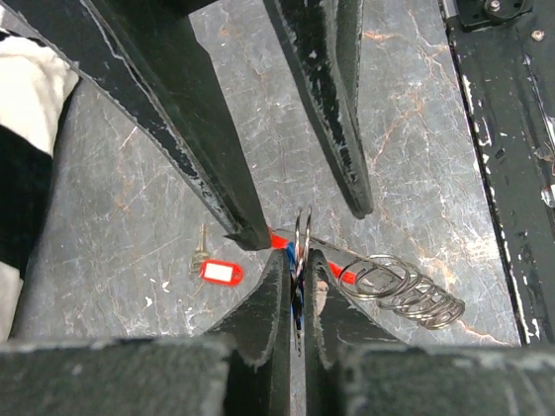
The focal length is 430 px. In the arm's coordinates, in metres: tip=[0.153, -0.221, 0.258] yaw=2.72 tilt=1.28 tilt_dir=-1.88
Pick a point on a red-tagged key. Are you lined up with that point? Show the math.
Red-tagged key: at (218, 271)
Where the gripper would land if lowered straight down: (299, 259)
Error right in the picture ≈ -0.177 m
Error up in the picture ≈ 0.063 m, ignoring height (the point only appears below the landing spot because of the viewpoint)
Picture right, in the arm's axes = (cos(yaw), sin(yaw)) = (cos(2.72), sin(2.72)) = (-0.912, 0.409)
Picture up, in the arm's axes = (-sin(yaw), cos(yaw)) = (-0.409, -0.912)
Move = error right · picture right + error up · picture up = -0.177 · (-0.912, 0.409) + 0.063 · (-0.409, -0.912) = (0.136, -0.130) m
New position = tip + move = (0.153, -0.221) + (0.136, -0.130) = (0.289, -0.351) m
Length of the move = √(0.136² + (-0.130)²) = 0.188 m
Lined up (within 0.02 m)? 0.188 ≥ 0.02, so no
